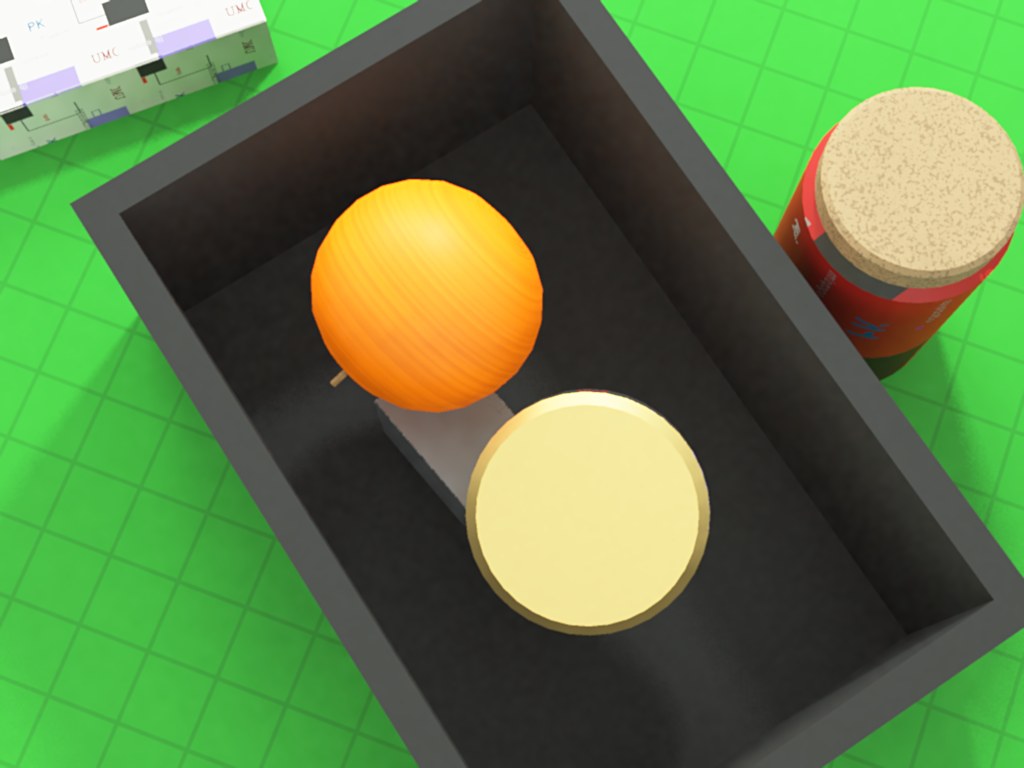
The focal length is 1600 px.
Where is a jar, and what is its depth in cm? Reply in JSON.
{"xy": [903, 217], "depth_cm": 53.7}
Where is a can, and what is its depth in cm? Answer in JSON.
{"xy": [587, 512], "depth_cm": 55.2}
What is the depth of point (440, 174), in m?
0.688
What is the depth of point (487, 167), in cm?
68.9
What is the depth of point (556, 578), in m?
0.554
